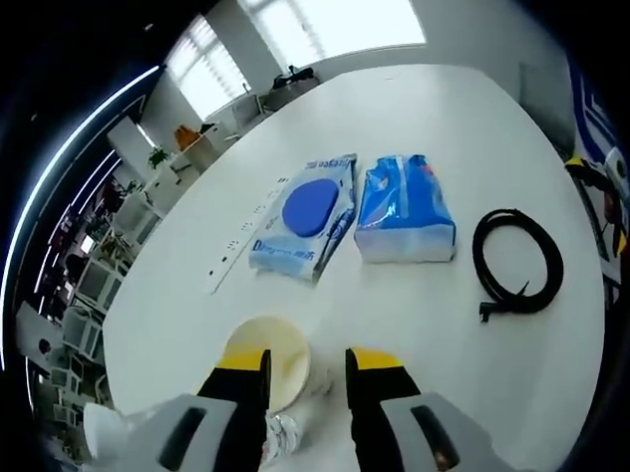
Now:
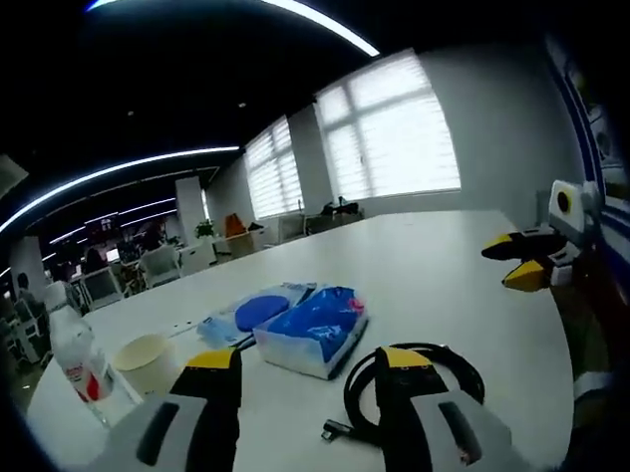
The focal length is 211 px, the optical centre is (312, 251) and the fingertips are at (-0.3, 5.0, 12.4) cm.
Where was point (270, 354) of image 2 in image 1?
[378, 253]
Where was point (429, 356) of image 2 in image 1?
[511, 219]
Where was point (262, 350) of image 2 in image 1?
[366, 252]
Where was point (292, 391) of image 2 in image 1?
[420, 285]
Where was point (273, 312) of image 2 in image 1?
[330, 201]
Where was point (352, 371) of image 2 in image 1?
[473, 243]
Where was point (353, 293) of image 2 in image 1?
[424, 159]
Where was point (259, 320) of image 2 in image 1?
[320, 217]
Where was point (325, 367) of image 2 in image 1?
[451, 249]
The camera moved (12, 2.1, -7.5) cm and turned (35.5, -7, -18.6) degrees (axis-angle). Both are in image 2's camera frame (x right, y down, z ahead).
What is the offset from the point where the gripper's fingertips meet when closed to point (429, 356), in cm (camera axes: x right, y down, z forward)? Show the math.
In image 1: (511, 219)
Lens distortion: too large to triangulate
Depth by eye ≈ 18.5 cm
Right of the camera ≈ 12.8 cm
Down from the camera ≈ 11.6 cm
Offset = (right, down, depth) - fingertips = (12.8, 11.6, 18.5) - (-0.3, 5.0, 12.4) = (13.1, 6.6, 6.1) cm
Is that point where the fingertips would close? no
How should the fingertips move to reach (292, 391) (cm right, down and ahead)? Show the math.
In image 1: (420, 285)
Lens distortion: too large to triangulate
Depth by eye ≈ 18.7 cm
Right of the camera ≈ -2.1 cm
Down from the camera ≈ 14.9 cm
Offset = (right, down, depth) - fingertips = (-2.1, 14.9, 18.7) - (-0.3, 5.0, 12.4) = (-1.8, 9.9, 6.3) cm
Is that point where the fingertips would close? no
